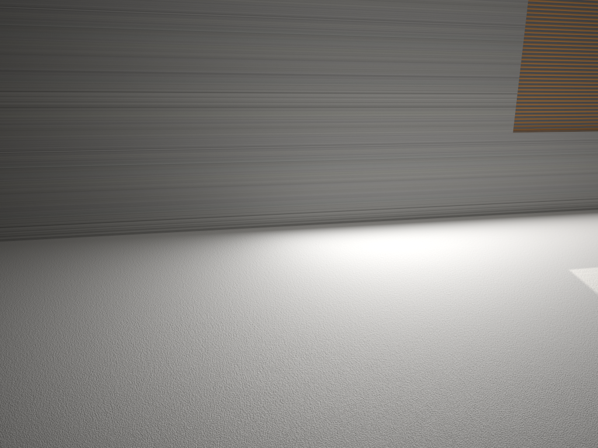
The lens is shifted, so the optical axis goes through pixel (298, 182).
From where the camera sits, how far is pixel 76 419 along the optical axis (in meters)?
1.73

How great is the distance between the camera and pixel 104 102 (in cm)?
330

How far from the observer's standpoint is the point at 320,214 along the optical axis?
150 inches

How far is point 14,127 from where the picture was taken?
10.5 ft

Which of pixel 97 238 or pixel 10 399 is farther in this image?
pixel 97 238

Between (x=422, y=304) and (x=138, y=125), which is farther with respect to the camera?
(x=138, y=125)

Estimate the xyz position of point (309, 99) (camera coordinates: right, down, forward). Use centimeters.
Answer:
(8, -58, 359)

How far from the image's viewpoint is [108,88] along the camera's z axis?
328 cm

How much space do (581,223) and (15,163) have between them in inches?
159

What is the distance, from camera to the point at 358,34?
356 centimetres

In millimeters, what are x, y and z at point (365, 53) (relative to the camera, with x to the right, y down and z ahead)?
(467, -900, 3602)

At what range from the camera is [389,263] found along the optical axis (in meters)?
3.11

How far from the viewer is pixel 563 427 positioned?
1.74 metres

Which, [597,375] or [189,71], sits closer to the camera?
[597,375]

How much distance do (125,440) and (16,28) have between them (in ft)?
8.33

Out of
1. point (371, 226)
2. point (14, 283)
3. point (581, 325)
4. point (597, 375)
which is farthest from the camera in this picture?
point (371, 226)

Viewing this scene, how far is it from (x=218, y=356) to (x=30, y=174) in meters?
1.98

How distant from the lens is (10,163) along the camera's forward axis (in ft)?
10.7

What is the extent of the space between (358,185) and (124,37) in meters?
1.89

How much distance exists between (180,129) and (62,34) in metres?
0.90

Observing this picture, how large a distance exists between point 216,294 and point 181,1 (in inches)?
72.8

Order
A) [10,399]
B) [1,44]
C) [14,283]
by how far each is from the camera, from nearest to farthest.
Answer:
[10,399] < [14,283] < [1,44]

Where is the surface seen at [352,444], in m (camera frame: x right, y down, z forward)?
(0.17, 0.83, 1.64)
